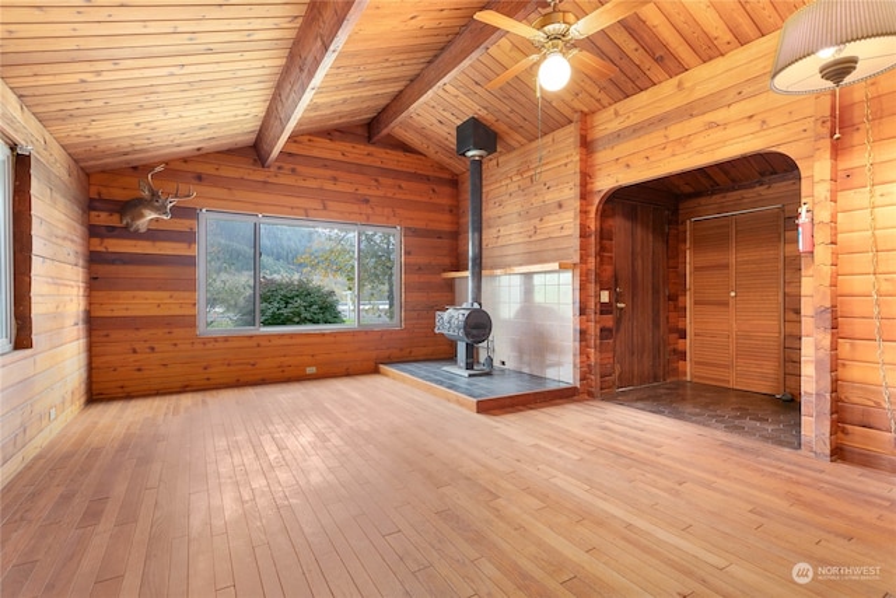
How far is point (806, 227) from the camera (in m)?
2.989
